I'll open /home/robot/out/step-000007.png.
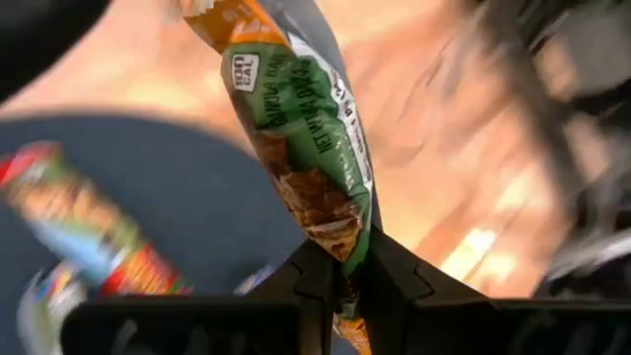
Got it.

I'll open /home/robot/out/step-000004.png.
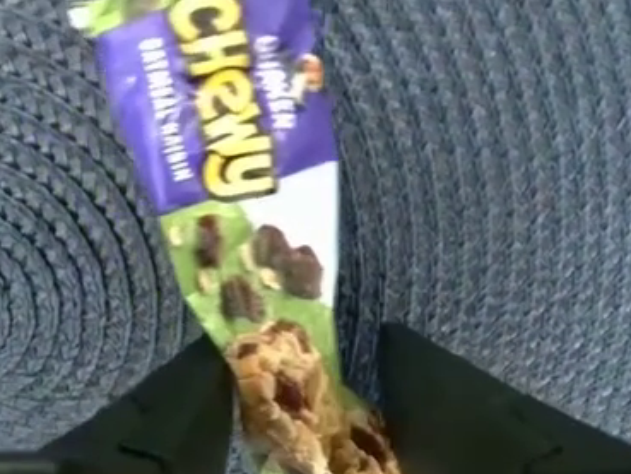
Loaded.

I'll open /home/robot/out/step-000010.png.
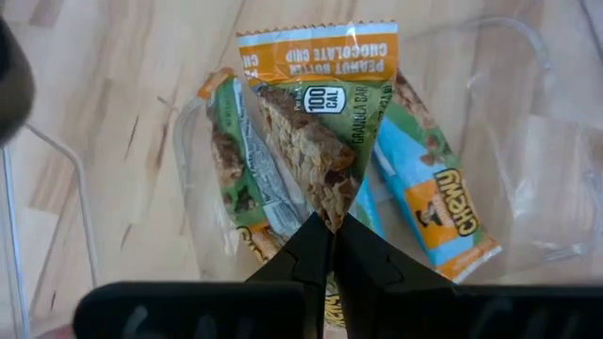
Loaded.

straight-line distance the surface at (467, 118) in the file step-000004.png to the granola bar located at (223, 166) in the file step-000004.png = 5 cm
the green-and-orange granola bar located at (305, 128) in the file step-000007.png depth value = 7 cm
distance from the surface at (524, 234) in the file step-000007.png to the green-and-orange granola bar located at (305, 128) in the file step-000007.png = 49 cm
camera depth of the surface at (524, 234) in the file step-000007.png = 45 cm
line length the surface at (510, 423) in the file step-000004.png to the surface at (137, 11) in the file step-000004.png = 8 cm
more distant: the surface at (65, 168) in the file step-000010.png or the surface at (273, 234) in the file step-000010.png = The surface at (65, 168) in the file step-000010.png
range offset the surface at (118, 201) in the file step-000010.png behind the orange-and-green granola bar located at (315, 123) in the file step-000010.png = 10 cm
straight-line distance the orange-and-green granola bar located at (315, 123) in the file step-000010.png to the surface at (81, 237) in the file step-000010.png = 18 cm
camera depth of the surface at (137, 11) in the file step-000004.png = 8 cm
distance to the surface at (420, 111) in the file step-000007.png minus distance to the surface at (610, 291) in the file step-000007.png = -13 cm
